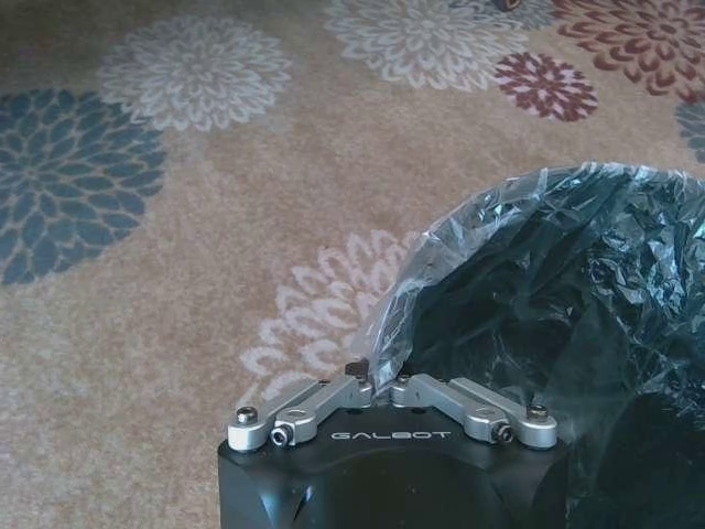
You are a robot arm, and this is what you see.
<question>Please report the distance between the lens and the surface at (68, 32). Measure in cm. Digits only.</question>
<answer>79.6</answer>
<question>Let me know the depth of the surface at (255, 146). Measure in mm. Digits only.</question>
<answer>703</answer>
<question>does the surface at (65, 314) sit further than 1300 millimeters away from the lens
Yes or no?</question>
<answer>No.</answer>
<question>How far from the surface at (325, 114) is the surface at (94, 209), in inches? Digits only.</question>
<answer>15.7</answer>
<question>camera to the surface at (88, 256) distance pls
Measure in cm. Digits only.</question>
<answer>57.3</answer>
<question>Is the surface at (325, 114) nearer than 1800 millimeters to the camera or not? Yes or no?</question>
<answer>Yes.</answer>
